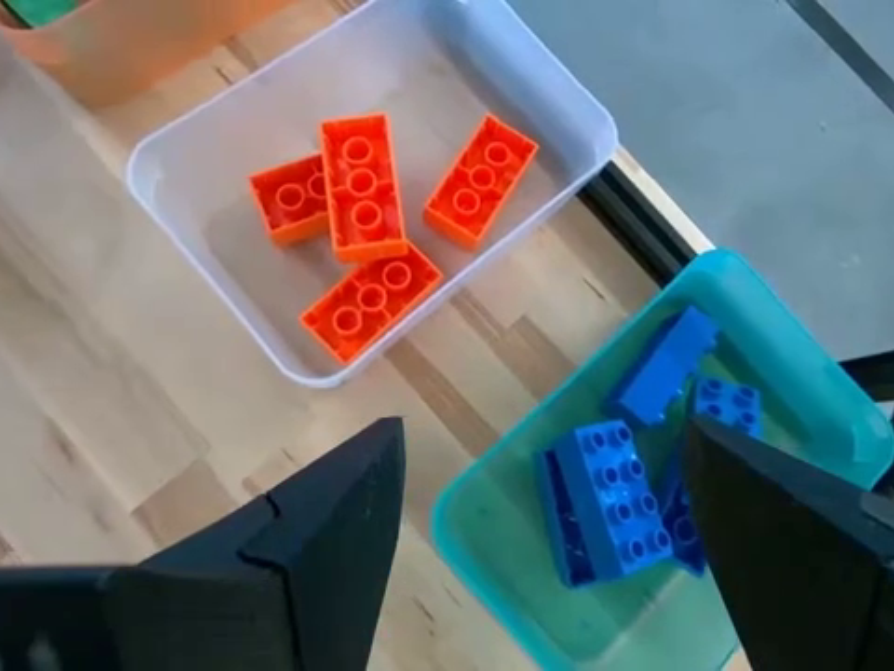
Suppose the blue block at (649, 390) gets bumped rightward in the photo. Does that move it toward the centre?

no

Tap the red-orange block at (470, 196) on its side farthest from the blue block at (649, 390). Does it scoot left or right as the camera sees it?

right

